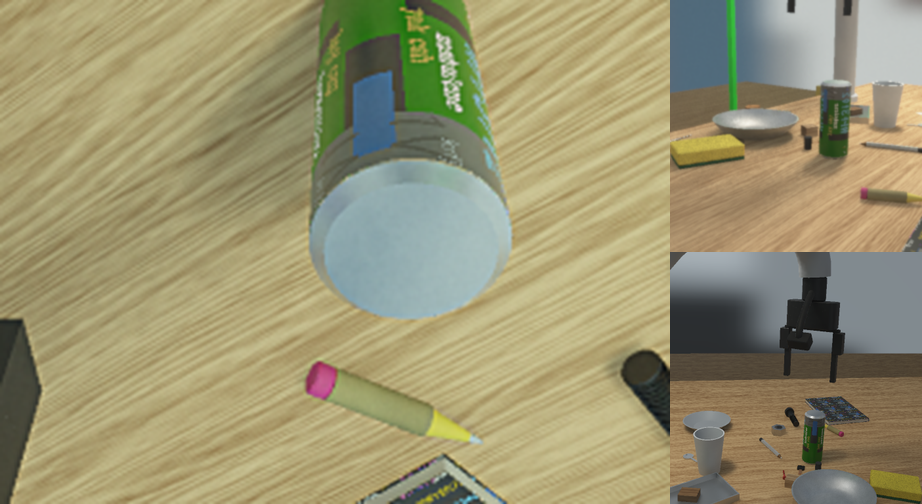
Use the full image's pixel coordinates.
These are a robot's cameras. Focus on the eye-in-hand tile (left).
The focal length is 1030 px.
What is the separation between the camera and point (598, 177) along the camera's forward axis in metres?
0.413

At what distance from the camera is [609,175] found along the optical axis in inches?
16.24

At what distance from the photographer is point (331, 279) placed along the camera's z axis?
0.272 m

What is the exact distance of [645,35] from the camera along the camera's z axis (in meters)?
0.372

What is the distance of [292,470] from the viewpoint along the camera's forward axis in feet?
1.740
